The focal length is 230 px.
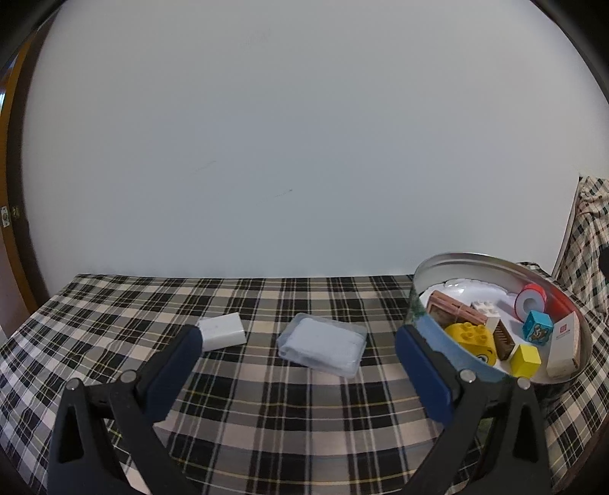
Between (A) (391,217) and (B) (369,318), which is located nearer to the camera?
(B) (369,318)

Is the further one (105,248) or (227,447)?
(105,248)

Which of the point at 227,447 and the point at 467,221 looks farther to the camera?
the point at 467,221

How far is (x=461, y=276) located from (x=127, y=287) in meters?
0.570

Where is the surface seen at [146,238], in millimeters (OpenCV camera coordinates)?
(-272, -41, 356)

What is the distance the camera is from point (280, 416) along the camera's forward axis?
157 millimetres

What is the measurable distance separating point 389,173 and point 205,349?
1.105 ft

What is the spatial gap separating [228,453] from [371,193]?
35.5 centimetres

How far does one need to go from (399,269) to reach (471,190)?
201 millimetres

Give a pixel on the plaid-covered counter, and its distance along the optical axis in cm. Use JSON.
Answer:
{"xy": [266, 399], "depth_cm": 17.3}

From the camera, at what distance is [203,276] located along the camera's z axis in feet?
1.247

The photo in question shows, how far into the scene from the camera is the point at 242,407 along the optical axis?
0.164 meters

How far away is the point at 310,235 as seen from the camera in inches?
13.93

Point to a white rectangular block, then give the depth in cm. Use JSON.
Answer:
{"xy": [223, 331], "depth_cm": 22.6}

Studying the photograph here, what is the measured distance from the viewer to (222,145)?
11.82 inches

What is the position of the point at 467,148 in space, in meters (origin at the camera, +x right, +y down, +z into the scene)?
(0.288, -0.190, 0.282)

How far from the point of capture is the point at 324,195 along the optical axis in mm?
329

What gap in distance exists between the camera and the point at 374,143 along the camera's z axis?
0.295 metres

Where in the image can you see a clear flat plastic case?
(322, 344)

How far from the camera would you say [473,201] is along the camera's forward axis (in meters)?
0.320
